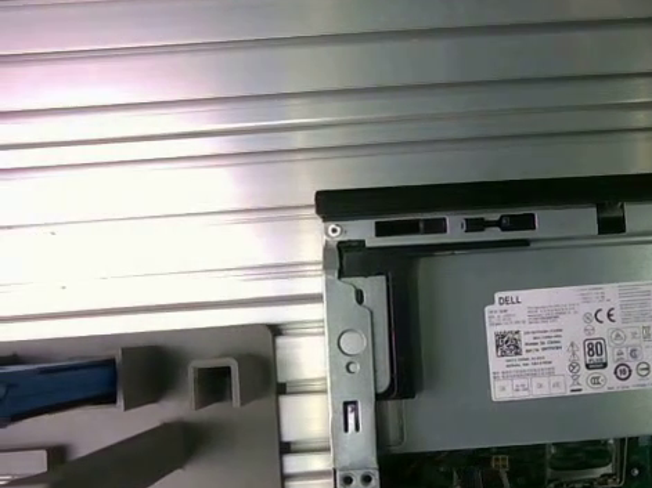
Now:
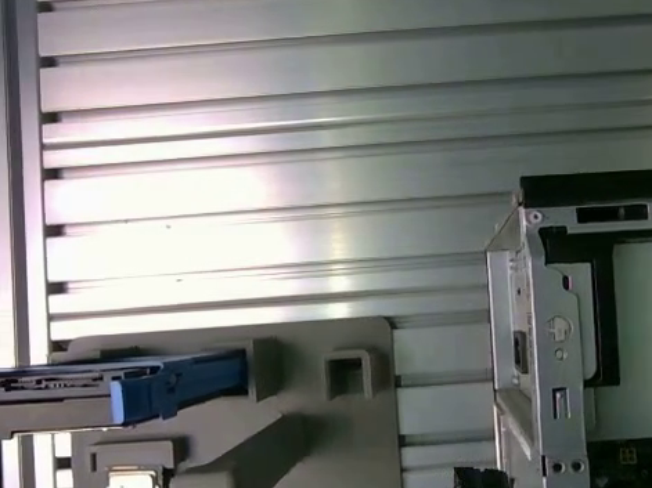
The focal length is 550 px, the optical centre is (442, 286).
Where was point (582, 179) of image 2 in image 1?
[381, 192]
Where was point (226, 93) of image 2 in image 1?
[110, 99]
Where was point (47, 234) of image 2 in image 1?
out of view
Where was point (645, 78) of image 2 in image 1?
[530, 86]
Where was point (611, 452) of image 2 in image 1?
[484, 460]
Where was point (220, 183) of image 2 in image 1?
[104, 190]
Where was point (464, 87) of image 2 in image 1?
[349, 95]
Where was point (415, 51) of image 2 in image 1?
[301, 59]
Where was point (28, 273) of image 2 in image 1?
out of view
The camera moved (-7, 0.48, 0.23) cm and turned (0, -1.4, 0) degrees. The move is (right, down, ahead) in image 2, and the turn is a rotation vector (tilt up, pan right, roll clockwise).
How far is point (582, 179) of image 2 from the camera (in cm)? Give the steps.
Match in image 1: (381, 192)
Lens distortion: small
Without the rotation = (381, 192) rotated by (0, 1.4, 0) degrees = (395, 192)
Shift in x = 395 - 582 = -187 px
Pixels from centre = 395 - 442 = -47 px
Depth = (focal length · move right - pixels from centre · move ahead) / shift = (550 · (-7) - (-47) · 0.23) / (-187) = (-3850 - (-10.81)) / (-187) = -3839.19 / (-187) = 20.5 cm
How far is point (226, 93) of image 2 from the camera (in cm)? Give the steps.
Match in image 1: (110, 99)
Lens distortion: small
Without the rotation = (110, 99) rotated by (0, 1.4, 0) degrees = (128, 102)
Shift in x = 128 - 226 = -98 px
Pixels from centre = 128 - 442 = -314 px
Depth = (focal length · move right - pixels from centre · move ahead) / shift = (550 · (-7) - (-314) · 0.23) / (-98) = (-3850 - (-72.22)) / (-98) = -3777.78 / (-98) = 38.5 cm
